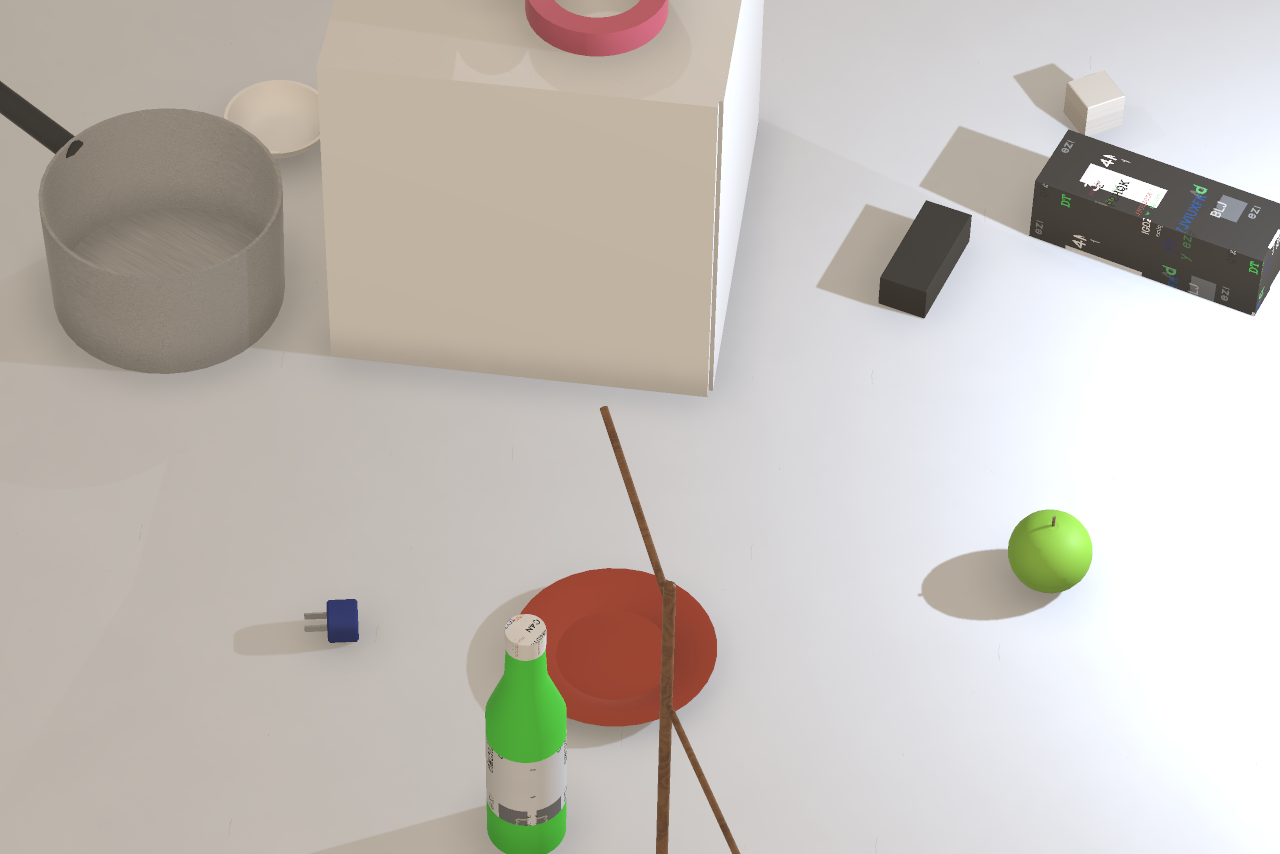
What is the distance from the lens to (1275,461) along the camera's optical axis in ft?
12.288

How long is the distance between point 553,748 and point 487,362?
0.509 meters

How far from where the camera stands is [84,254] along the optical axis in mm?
3881

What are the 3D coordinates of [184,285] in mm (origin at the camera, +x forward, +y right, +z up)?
(3718, -368, 114)

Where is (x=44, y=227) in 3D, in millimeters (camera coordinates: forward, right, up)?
(3752, -486, 163)

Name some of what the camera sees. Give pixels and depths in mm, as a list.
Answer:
- block (1094, 104): 3976 mm
- bottle (526, 747): 3362 mm

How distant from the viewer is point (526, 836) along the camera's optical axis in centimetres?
344.0

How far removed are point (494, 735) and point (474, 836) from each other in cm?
13.5

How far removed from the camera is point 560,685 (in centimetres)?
356.3

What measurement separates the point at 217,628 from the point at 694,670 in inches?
14.85

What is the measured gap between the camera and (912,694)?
3573 mm

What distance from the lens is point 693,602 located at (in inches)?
142.31

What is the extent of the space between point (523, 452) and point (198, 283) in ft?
0.974

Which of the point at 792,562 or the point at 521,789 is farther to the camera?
the point at 792,562

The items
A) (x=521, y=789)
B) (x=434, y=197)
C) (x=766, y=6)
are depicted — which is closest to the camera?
(x=521, y=789)

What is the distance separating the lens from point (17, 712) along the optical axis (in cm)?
354.8

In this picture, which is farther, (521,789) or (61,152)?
(61,152)

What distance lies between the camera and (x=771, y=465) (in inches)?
147.03
